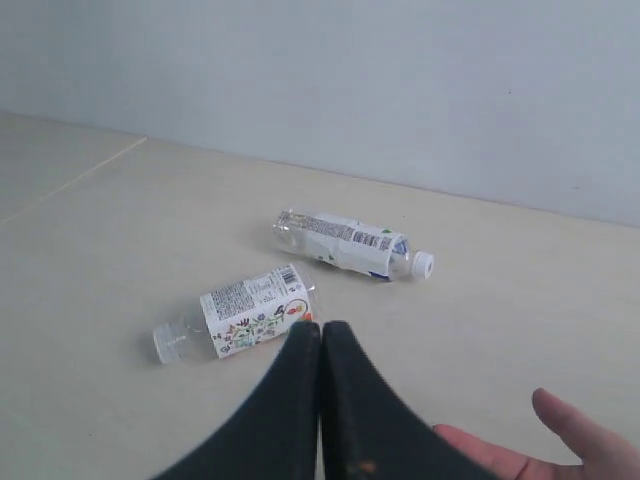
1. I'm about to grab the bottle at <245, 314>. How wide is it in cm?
~7.1 cm
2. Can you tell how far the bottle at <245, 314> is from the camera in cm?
~52.4 cm
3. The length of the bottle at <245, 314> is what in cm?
~18.0 cm
